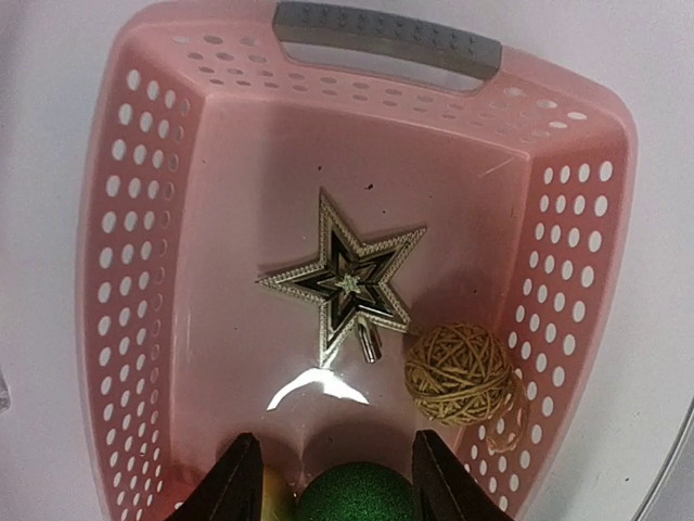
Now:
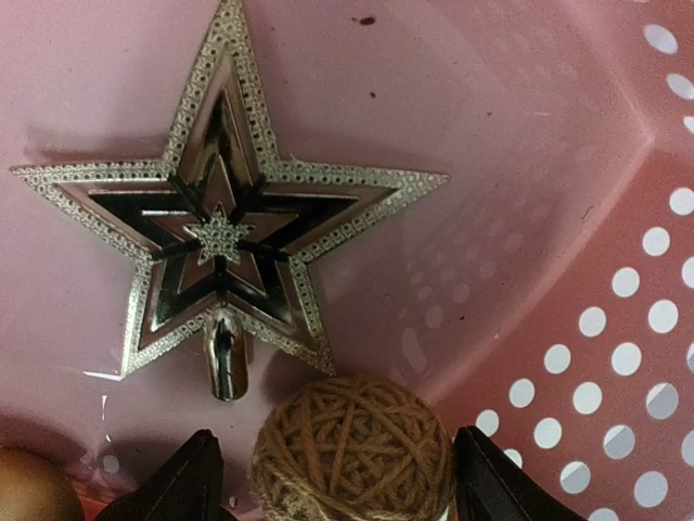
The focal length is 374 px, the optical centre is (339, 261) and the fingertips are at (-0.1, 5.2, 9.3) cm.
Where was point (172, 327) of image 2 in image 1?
[340, 330]
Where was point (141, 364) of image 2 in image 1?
[329, 355]
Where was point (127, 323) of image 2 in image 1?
[320, 336]
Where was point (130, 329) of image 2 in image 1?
[322, 338]
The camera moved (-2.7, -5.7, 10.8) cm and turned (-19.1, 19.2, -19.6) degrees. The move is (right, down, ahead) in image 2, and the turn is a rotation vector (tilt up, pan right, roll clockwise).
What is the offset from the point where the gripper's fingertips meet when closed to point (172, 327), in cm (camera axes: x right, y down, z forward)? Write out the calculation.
In image 1: (340, 330)
Lens distortion: significant, but it mostly cancels in the depth
With the camera's turn undone = (340, 330) rotated by (19.1, -19.2, 19.6) degrees = (208, 179)
Parallax in y = 179 - 327 = -148 px
Pixels from centre = 179 - 261 = -82 px
Depth = (focal length * move down - pixels from centre * move ahead) / parallax = (374 * (-5.7) - (-82) * 10.8) / (-148) = (-2131.8 - (-885.6)) / (-148) = -1246.2 / (-148) = 8.4 cm
Right of the camera ≈ -4.1 cm
Down from the camera ≈ 1.6 cm
Offset = (right, down, depth) - fingertips = (-4.1, 1.6, 8.4) - (-0.1, 5.2, 9.3) = (-4.0, -3.6, -0.9) cm
Is that point where the fingertips would close? no
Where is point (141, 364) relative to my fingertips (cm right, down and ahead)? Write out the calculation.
In image 1: (329, 355)
Lens distortion: significant, but it mostly cancels in the depth
With the camera's turn undone = (329, 355) rotated by (19.1, -19.2, 19.6) degrees = (189, 200)
Parallax in y = 200 - 364 = -164 px
Pixels from centre = 200 - 261 = -61 px
Depth = (focal length * move down - pixels from centre * move ahead) / parallax = (374 * (-5.7) - (-61) * 10.8) / (-164) = (-2131.8 - (-658.8)) / (-164) = -1473 / (-164) = 9.0 cm
Right of the camera ≈ -5.4 cm
Down from the camera ≈ 2.8 cm
Offset = (right, down, depth) - fingertips = (-5.4, 2.8, 9.0) - (-0.1, 5.2, 9.3) = (-5.3, -2.4, -0.3) cm
Is that point where the fingertips would close? no
